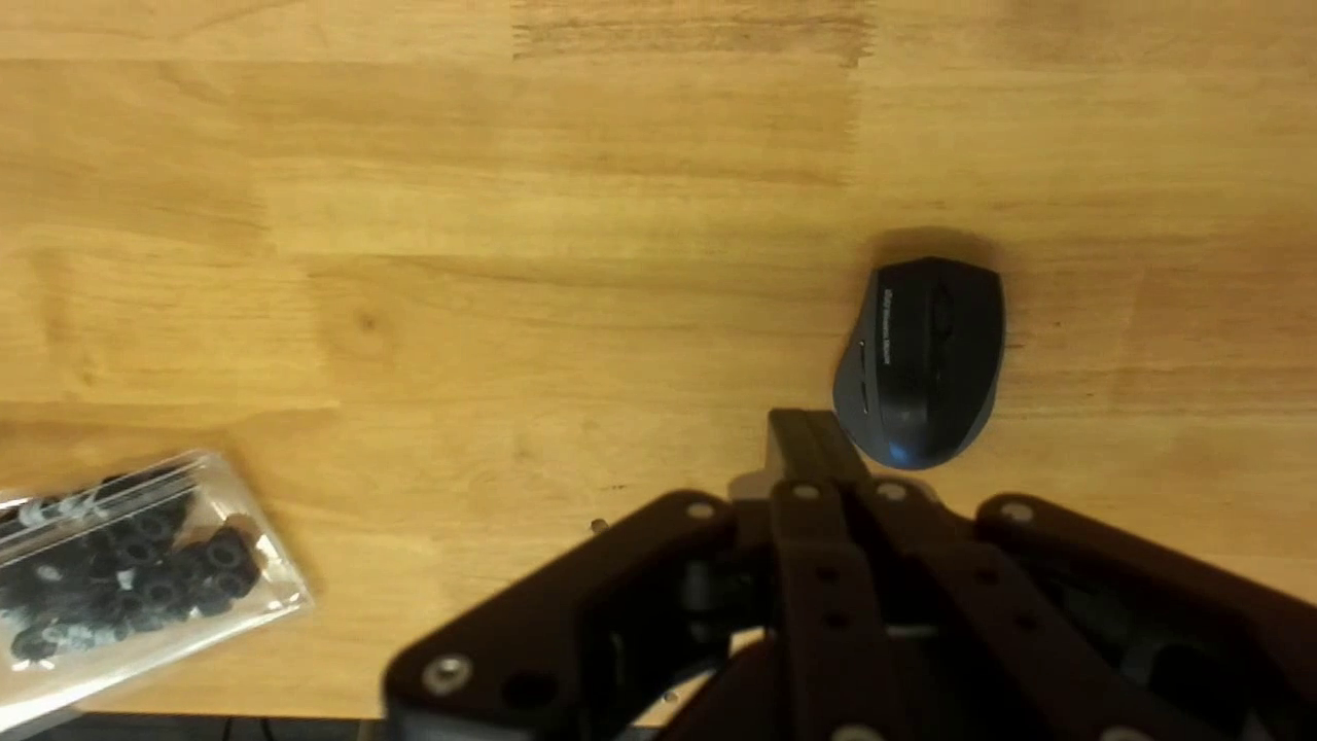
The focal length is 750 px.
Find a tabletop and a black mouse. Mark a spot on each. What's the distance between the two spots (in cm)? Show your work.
Tabletop: at (567, 339), depth ~ 34.0 cm
Black mouse: at (931, 355), depth ~ 30.2 cm
Offset across the image ~ 15.0 cm
Depth offset = 34.0 - 30.2 = 3.8 cm
Total distance = sqrt(offset across the image**2 + depth offset**2) = sqrt(15.0**2 + 3.8**2) = 15.5 cm
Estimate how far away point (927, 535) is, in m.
0.113
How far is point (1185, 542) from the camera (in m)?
0.381
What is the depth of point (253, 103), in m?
0.297
